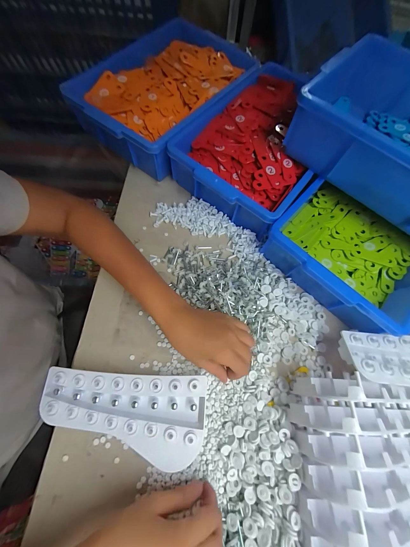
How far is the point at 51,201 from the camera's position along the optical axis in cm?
31.7

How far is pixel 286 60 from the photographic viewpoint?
0.654 m

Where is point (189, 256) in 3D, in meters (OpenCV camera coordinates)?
(-0.031, -0.033, 0.411)

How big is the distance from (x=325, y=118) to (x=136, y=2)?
658mm

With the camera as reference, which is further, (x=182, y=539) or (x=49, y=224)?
(x=49, y=224)

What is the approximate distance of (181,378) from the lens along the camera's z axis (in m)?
0.312

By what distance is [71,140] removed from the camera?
0.870 metres

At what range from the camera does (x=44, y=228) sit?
31.2 cm

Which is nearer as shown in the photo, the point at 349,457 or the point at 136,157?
the point at 349,457

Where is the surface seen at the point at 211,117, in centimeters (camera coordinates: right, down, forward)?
(1.3, -32.3, 43.6)

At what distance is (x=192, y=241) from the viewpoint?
0.427m

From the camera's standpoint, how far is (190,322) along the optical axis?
29.5 centimetres

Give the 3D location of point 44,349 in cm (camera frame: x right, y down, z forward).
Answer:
(-25.8, 12.2, 33.9)

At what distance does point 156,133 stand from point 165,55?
19.8cm

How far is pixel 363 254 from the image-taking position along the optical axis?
38.8cm

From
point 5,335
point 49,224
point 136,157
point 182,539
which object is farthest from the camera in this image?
point 136,157

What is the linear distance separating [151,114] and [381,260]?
52.2 centimetres

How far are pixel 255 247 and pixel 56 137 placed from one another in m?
1.004

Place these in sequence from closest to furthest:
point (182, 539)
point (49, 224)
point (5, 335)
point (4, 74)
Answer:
point (182, 539) → point (5, 335) → point (49, 224) → point (4, 74)

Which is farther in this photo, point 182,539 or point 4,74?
point 4,74

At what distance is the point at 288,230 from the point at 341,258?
0.109 meters

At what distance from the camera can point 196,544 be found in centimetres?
22.6

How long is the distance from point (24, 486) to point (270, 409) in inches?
16.64
